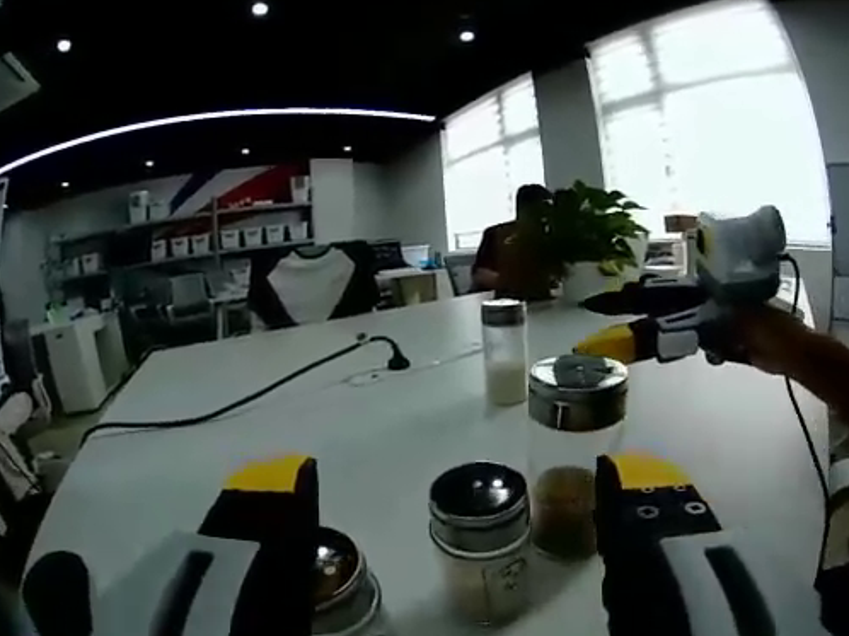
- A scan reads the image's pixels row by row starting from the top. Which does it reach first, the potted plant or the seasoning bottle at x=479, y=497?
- the potted plant
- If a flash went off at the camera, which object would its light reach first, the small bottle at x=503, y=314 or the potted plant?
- the small bottle
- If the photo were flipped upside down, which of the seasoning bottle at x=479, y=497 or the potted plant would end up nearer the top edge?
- the seasoning bottle
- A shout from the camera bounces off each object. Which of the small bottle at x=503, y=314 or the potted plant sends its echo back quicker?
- the small bottle
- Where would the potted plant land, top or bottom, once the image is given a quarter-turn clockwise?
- bottom
